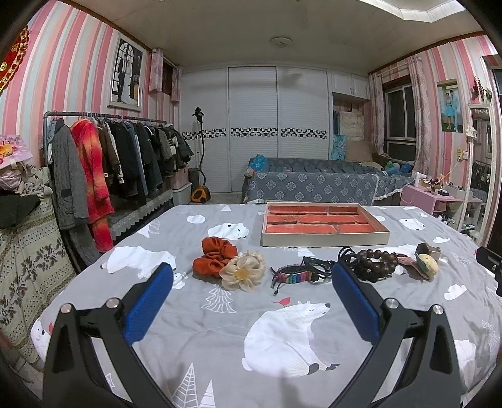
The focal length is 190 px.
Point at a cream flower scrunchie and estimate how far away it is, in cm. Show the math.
Position in the image: (244, 271)
Opposite edges: (221, 269), (264, 272)
Size in the image = √((264 − 221)² + (272 − 269)²) = 43 px
Real size ≈ 7.3 cm
Depth = focal length × real size ÷ size in the image = 190 × 7.3 ÷ 43 = 32.3 cm
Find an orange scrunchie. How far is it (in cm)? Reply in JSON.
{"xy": [218, 251], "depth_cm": 36.0}
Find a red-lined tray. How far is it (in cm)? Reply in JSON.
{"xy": [290, 224], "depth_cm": 55.5}
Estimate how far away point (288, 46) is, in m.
2.380
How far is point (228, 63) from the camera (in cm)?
301.8
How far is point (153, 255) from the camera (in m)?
0.387
